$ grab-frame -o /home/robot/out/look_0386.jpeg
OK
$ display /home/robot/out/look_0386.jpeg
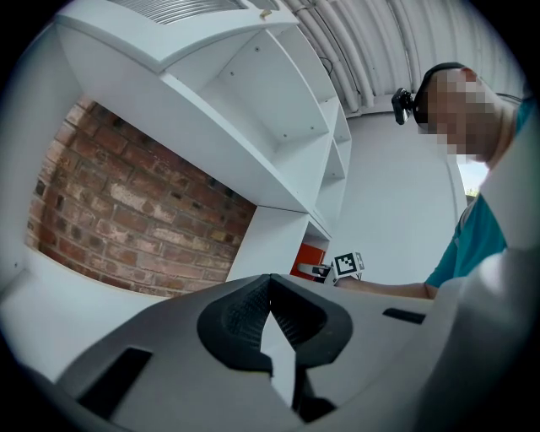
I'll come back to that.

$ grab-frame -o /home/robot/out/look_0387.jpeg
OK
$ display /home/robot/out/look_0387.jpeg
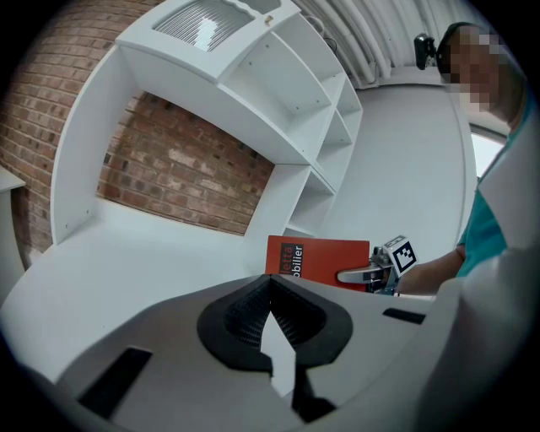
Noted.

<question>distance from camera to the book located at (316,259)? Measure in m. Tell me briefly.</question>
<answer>The camera is 0.278 m from the book located at (316,259).</answer>
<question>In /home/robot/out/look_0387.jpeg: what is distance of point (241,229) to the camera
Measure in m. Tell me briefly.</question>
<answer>Estimated at 0.750 m.</answer>
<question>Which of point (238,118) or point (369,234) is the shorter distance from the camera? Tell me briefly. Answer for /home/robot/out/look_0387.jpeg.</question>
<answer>Point (238,118) is in front.</answer>
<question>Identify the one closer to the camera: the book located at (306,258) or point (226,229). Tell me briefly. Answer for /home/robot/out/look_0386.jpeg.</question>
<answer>Looks like the book located at (306,258).</answer>
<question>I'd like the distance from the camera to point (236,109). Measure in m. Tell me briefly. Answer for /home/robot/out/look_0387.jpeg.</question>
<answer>About 0.291 m.</answer>
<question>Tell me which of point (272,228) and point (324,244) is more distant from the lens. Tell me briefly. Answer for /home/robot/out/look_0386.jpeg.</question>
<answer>Probably point (324,244).</answer>
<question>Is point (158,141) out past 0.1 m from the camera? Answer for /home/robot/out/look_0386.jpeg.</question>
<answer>Yes</answer>
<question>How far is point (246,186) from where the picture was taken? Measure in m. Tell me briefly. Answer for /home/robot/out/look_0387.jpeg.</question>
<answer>That's 0.678 m.</answer>
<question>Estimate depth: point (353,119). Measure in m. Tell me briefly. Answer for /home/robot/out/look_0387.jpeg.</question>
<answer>Its depth is about 0.632 m.</answer>
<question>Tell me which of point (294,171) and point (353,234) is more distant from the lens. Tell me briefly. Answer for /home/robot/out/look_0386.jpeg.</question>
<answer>It would be point (353,234).</answer>
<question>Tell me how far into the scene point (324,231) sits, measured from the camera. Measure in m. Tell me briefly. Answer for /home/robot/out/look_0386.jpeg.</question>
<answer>The depth is 0.463 m.</answer>
